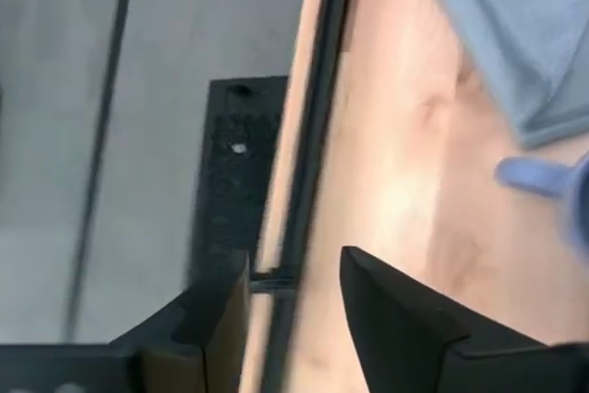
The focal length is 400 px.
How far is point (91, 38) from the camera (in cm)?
184.4
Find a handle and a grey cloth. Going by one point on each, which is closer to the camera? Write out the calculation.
Handle: pixel (537, 175), depth ≈ 20.2 cm
Grey cloth: pixel (548, 24), depth ≈ 25.8 cm
Depths: 20.2 < 25.8
Answer: handle
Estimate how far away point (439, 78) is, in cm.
30.6
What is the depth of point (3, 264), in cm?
206.2
